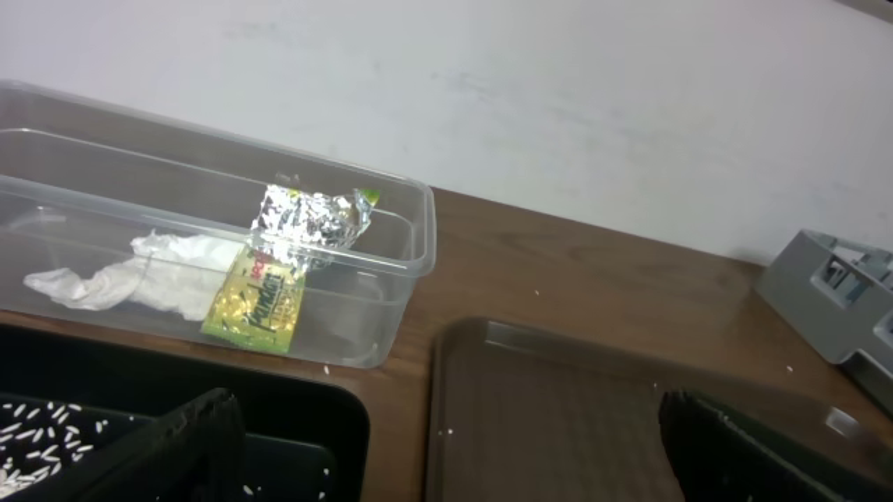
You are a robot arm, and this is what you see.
Operator: Relative to the hand, does the black tray @ 304,417 fall on the left or right?
Robot: left
Operator: Along the gripper frame's vertical axis, how far is the black tray @ 304,417 from where the gripper points, in m?
Robot: down: 0.121
Operator: With 0.3 m more along my pointing direction, would I still be short of the black tray @ 304,417? True or false?
Robot: false
